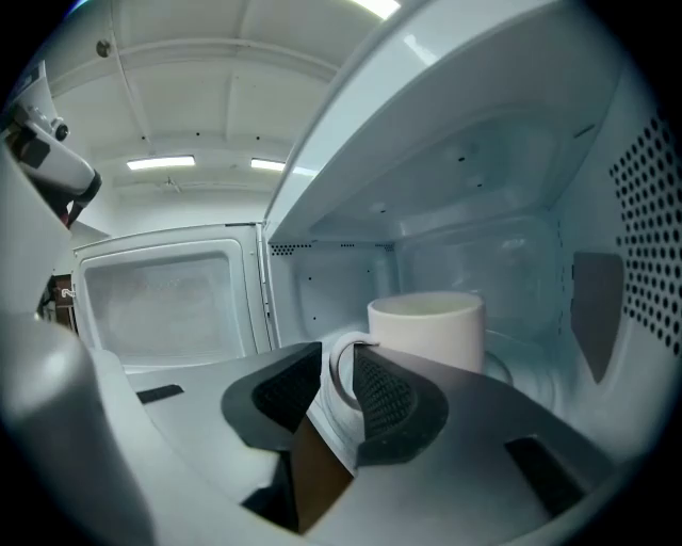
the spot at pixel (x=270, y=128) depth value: 209 cm
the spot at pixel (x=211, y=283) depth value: 17 cm
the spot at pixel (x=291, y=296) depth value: 21 cm
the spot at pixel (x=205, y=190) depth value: 284 cm
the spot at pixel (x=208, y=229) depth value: 16 cm
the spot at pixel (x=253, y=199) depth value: 344 cm
